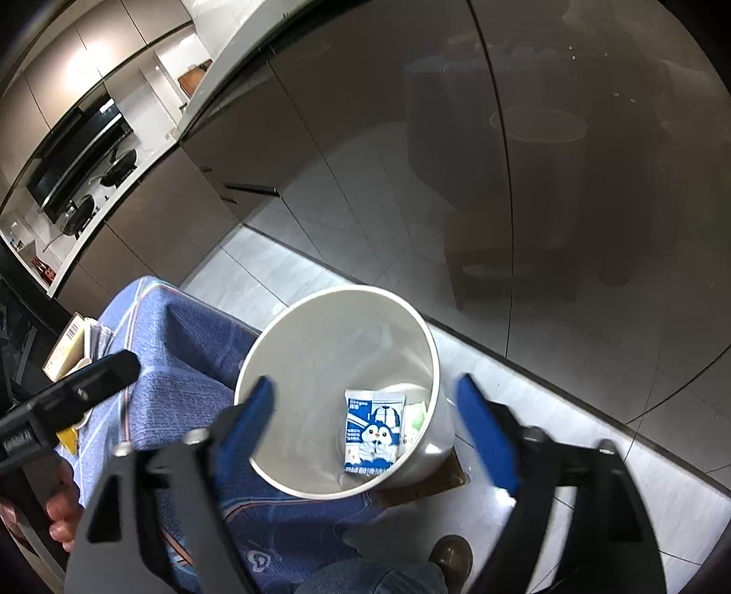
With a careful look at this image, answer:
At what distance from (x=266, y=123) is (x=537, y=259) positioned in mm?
518

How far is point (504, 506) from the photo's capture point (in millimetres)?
402

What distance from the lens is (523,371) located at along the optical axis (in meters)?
0.529

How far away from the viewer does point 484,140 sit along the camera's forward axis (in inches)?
8.36

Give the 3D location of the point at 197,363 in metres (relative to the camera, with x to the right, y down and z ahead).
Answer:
(-0.182, 0.065, 0.255)

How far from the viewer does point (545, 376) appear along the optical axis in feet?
1.536

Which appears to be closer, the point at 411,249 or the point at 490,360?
the point at 411,249

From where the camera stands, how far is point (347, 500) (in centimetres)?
30.2

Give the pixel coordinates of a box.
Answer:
(69, 347)

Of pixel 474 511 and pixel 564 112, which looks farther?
pixel 474 511

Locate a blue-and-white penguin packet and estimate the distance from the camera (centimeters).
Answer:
(376, 432), 29.6 centimeters

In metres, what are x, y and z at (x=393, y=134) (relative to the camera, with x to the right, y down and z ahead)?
(0.029, -0.195, 0.284)

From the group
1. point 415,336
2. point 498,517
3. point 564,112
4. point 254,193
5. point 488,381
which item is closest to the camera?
point 564,112

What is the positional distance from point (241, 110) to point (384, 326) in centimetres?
54.7

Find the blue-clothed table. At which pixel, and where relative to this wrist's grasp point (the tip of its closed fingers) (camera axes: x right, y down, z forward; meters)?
(183, 357), offset (-0.181, 0.017, 0.099)

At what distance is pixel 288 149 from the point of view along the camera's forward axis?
47.8 centimetres

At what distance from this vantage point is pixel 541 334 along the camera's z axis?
38.0 centimetres

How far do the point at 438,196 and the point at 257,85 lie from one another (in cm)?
37.0

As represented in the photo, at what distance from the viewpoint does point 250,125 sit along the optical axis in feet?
1.592

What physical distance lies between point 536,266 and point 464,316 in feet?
0.847

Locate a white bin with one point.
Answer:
(411, 329)
